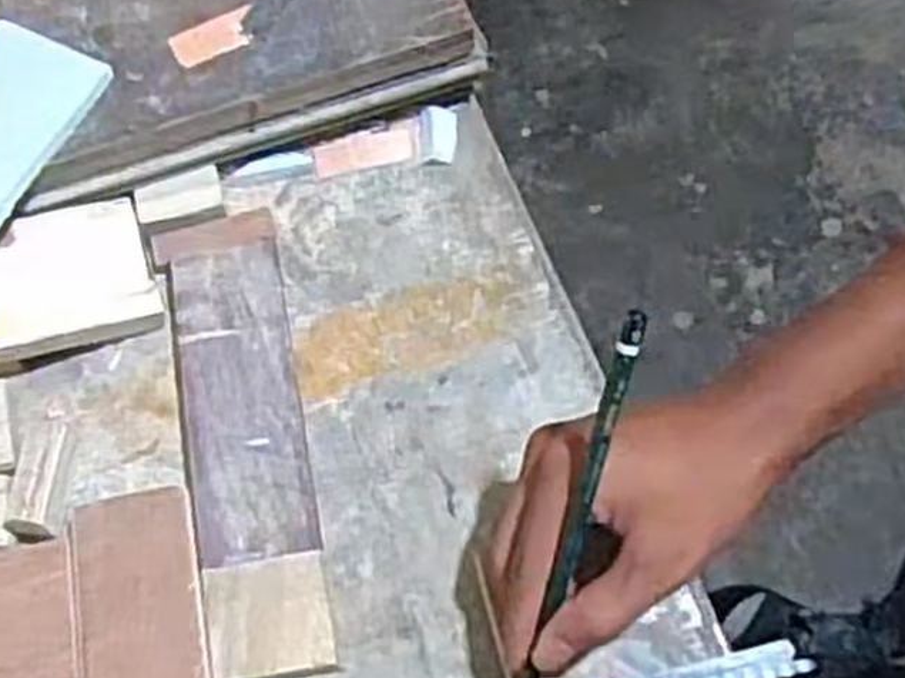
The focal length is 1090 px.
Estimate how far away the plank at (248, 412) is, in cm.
50.6
